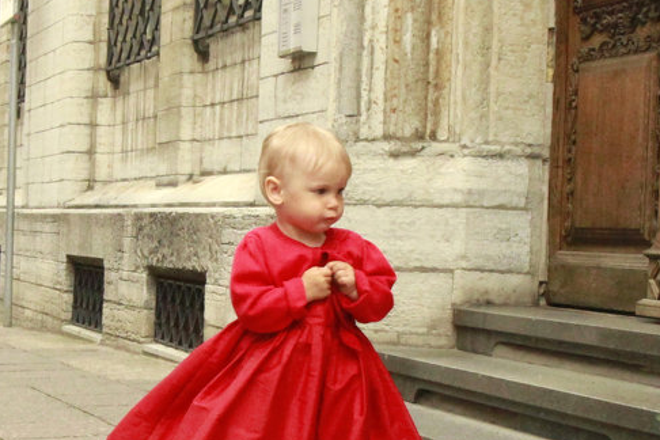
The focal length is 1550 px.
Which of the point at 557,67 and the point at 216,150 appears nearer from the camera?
the point at 557,67

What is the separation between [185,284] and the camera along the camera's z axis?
9853 mm

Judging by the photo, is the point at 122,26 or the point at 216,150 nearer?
the point at 216,150

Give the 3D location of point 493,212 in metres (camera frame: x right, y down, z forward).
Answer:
(0.77, -0.03, 7.40)

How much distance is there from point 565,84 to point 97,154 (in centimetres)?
580

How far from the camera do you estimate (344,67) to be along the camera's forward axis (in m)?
7.63

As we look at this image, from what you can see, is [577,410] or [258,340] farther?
[577,410]

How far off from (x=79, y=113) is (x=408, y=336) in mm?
5798

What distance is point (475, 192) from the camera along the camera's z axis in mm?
7364

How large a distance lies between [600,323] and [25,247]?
7.91 metres

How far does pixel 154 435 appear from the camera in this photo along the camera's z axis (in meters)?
3.78

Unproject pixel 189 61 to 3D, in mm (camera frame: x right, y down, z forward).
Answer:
(-956, -1075, 10511)

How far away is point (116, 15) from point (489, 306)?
5884 millimetres

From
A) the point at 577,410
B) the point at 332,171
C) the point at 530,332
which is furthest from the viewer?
the point at 530,332

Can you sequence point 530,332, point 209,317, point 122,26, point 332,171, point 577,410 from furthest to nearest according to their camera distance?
point 122,26
point 209,317
point 530,332
point 577,410
point 332,171

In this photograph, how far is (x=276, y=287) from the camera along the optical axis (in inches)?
144

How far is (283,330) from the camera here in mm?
3693

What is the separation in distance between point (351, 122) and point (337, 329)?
3894mm

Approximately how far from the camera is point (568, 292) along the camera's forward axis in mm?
7294

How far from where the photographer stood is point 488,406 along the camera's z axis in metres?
6.41

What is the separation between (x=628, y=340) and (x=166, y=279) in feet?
15.6

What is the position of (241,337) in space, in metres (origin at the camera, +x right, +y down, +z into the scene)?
(-0.22, 0.29, 3.76)

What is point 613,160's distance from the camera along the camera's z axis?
6991 mm
